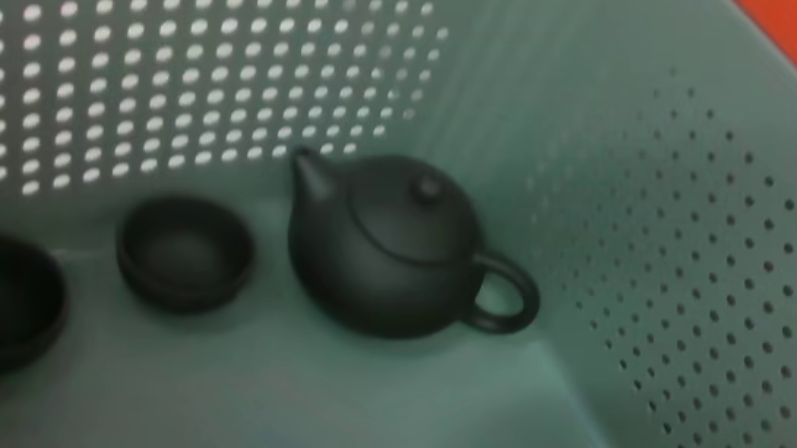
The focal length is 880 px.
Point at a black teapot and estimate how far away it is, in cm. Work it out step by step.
Position in the image: (389, 256)
Opposite edges: (411, 337), (419, 161)
Size in the image = sqrt((419 - 411)^2 + (337 - 161)^2) = 176 px
Actual size: about 6.9 cm
Depth = focal length * actual size / size in the image = 880 * 6.9 / 176 = 34.5 cm
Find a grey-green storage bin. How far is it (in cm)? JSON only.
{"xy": [715, 390], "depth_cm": 32.1}
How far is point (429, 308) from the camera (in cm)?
33.9
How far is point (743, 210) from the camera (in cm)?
29.4
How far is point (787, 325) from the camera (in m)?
0.29
